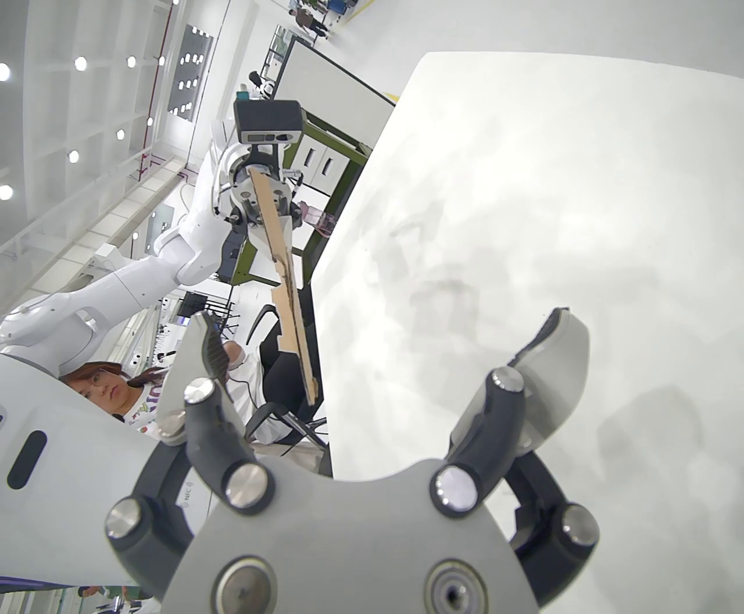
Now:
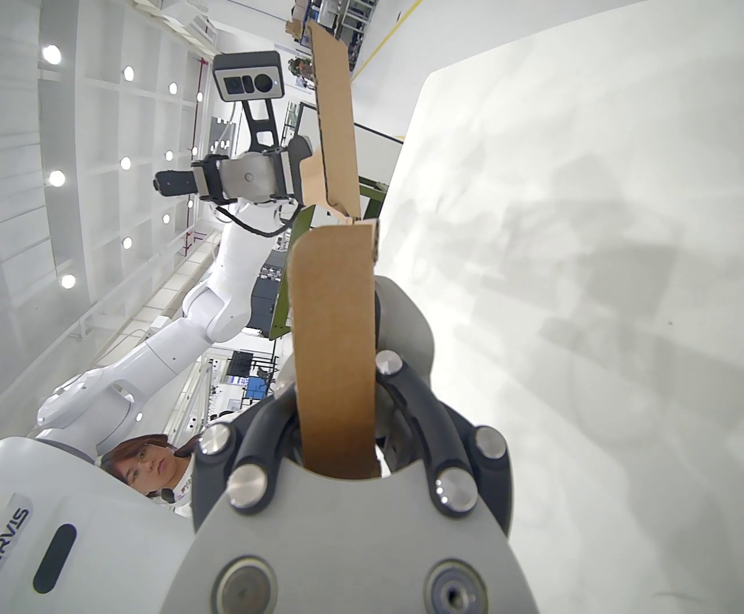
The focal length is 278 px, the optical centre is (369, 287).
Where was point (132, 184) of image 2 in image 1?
[85, 89]
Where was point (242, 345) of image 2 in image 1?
[200, 288]
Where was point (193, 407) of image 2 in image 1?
[138, 343]
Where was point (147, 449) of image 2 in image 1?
[101, 374]
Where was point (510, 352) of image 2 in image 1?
[444, 323]
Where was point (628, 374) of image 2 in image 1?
[515, 348]
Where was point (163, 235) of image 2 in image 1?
[115, 153]
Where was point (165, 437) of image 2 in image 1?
[119, 366]
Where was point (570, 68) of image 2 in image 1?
[538, 100]
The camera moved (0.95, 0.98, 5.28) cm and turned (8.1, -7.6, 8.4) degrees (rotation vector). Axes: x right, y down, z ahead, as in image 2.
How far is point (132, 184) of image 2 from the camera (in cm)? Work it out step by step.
Match in image 1: (85, 89)
Lens distortion: too large to triangulate
Estimated depth ≈ 441.7 cm
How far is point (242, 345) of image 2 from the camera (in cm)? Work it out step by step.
Match in image 1: (200, 288)
Lens distortion: small
Corrected for the turn = (200, 288) rotated by (-8.1, 7.6, -8.4) degrees = (249, 347)
Shift in x = 249 − 242 = 7 px, too small to triangulate
Estimated depth ≈ 506.5 cm
